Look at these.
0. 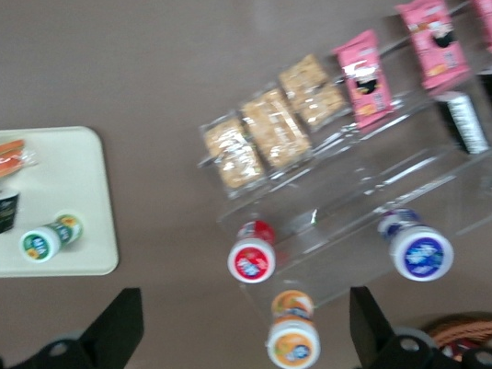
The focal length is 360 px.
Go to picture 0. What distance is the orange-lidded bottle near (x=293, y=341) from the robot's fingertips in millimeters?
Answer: I'd put it at 269 millimetres.
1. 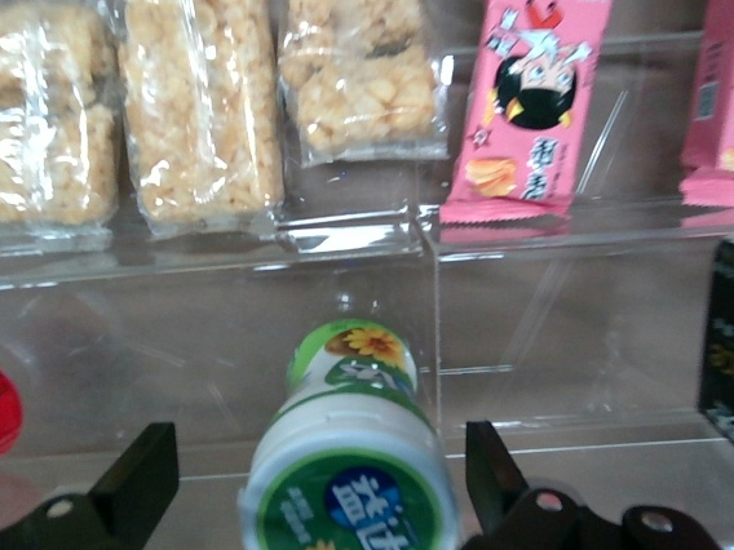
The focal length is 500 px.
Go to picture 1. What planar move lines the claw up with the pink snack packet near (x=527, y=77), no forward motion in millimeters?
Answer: 78 millimetres to the right and 119 millimetres up.
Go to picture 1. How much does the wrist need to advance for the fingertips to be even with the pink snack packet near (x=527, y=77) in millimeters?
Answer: Approximately 59 millimetres.
